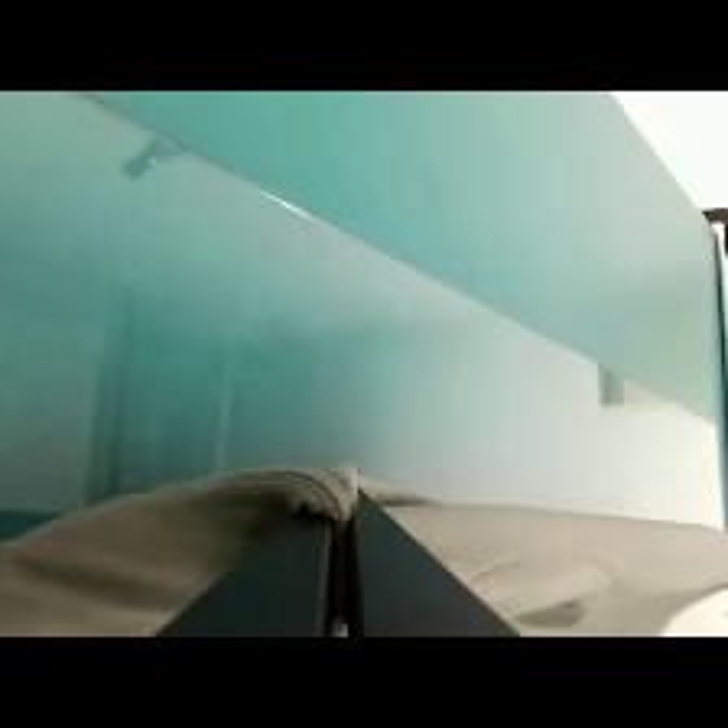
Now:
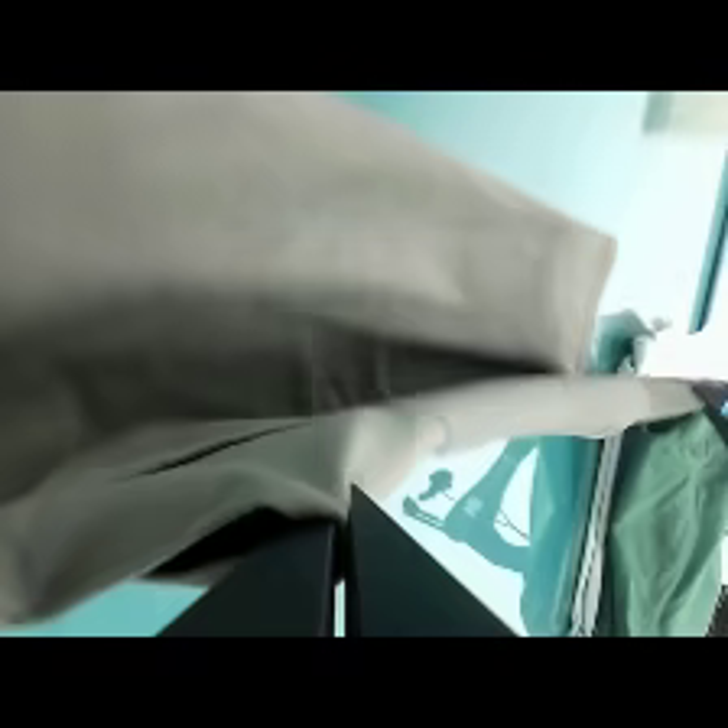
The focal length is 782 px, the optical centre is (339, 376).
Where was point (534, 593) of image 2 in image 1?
out of view
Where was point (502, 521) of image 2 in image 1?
out of view
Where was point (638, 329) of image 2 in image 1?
out of view
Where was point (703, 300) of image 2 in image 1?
out of view
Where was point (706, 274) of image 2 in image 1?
out of view
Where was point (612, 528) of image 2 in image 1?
out of view
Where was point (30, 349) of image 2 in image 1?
out of view
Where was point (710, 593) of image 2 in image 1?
out of view
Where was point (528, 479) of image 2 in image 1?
out of view
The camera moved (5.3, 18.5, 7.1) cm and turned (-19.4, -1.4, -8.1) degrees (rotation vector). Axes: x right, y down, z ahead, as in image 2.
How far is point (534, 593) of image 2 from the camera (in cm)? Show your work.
Match in image 1: out of view, so can't triangulate
Estimated depth: about 76.2 cm
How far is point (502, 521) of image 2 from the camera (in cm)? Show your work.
Match in image 1: out of view, so can't triangulate
Estimated depth: about 67.1 cm
